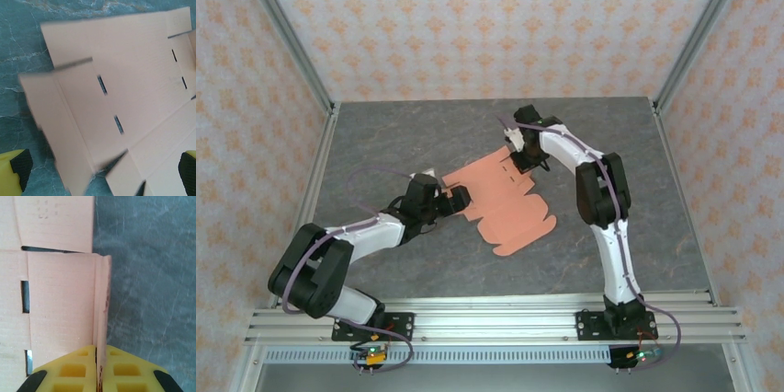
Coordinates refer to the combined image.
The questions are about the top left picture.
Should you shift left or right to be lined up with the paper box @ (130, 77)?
right
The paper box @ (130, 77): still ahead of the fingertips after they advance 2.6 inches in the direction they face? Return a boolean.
true
